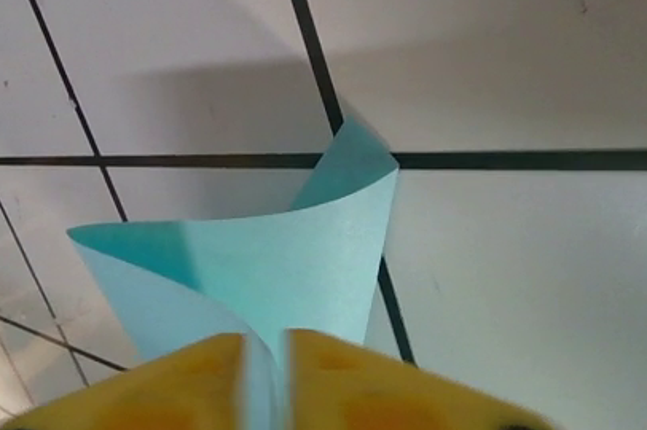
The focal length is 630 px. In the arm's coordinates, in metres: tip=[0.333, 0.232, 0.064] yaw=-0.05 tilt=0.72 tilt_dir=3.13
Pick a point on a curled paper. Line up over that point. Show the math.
Curled paper: pixel (268, 261)
Where the gripper would land: (429, 210)
Offset right in the picture ≈ -0.021 m
Offset up in the picture ≈ -0.006 m
Picture right, in the arm's axes = (cos(yaw), sin(yaw)) = (cos(-0.05), sin(-0.05)) = (0.999, -0.050)
Picture up, in the arm's axes = (-sin(yaw), cos(yaw)) = (0.050, 0.999)
Move = offset right × picture right + offset up × picture up = -0.021 × (0.999, -0.050) + (-0.006) × (0.050, 0.999) = (-0.021, -0.005) m
New position = tip + move = (0.333, 0.232) + (-0.021, -0.005) = (0.312, 0.227) m
Distance to move = √((-0.021)² + (-0.005)²) = 0.022 m
Lined up before the move (within 0.02 m)? 0.022 ≥ 0.02, so no
